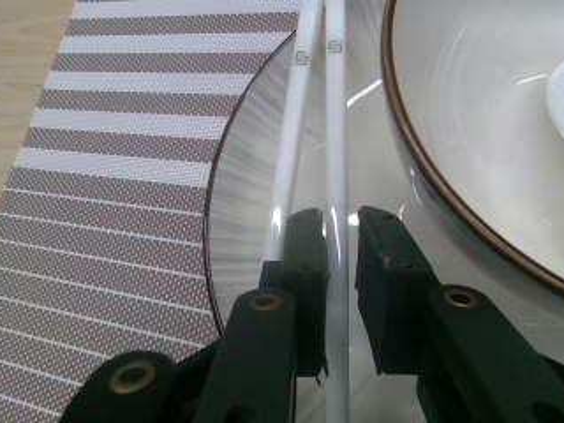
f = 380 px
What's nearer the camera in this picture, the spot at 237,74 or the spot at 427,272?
the spot at 427,272

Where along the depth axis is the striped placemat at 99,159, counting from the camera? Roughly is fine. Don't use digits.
seven inches

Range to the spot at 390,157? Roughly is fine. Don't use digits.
six inches

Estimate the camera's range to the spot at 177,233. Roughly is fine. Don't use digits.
seven inches

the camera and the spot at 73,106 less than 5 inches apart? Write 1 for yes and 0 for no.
0

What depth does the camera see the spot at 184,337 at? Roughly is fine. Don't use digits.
six inches

